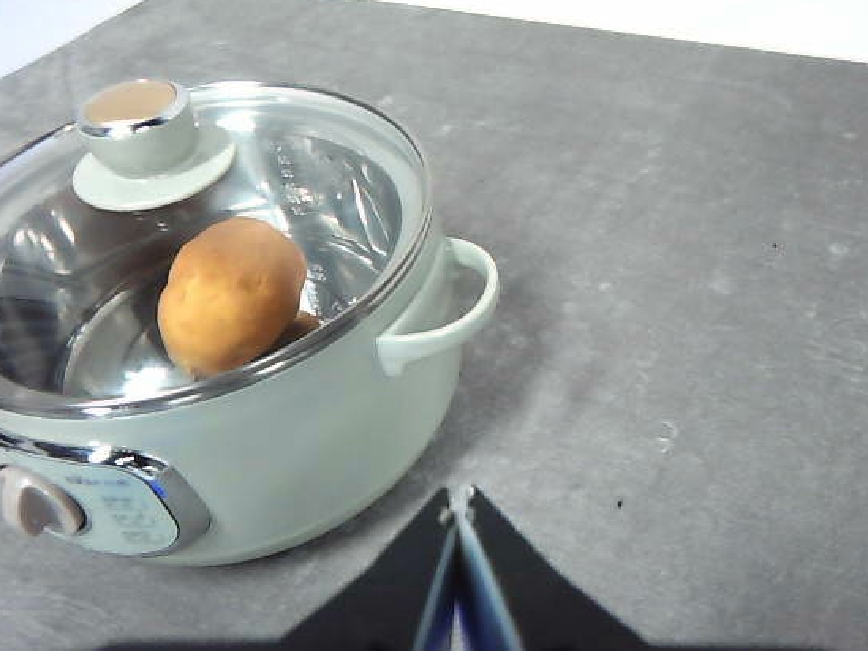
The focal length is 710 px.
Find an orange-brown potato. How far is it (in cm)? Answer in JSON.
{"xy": [236, 278], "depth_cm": 35.2}
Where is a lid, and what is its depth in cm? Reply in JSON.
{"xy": [54, 278], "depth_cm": 38.7}
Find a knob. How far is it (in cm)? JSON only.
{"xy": [37, 504], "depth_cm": 28.6}
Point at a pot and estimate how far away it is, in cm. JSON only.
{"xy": [120, 455], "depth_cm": 27.2}
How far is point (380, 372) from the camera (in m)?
0.305
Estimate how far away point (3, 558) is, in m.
0.378
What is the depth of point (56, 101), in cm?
73.2
